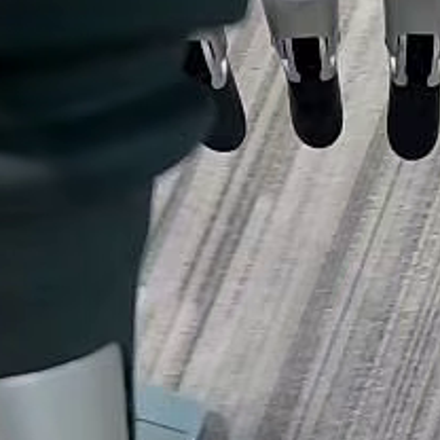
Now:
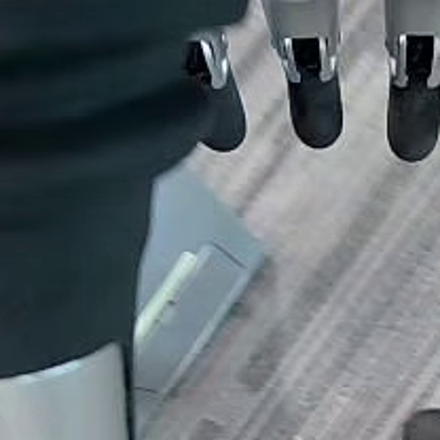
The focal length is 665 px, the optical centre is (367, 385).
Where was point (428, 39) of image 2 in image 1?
on the gripper
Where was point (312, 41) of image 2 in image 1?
on the gripper
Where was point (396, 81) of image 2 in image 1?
on the gripper
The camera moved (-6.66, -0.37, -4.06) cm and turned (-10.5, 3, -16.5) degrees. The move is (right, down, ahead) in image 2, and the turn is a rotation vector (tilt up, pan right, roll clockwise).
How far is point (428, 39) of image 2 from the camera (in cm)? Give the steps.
Match in image 1: it moves with the camera, so can't triangulate
Depth by eye ≈ 15.2 cm
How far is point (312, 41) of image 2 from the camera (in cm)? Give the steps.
Match in image 1: it moves with the camera, so can't triangulate
Depth by eye ≈ 14.4 cm
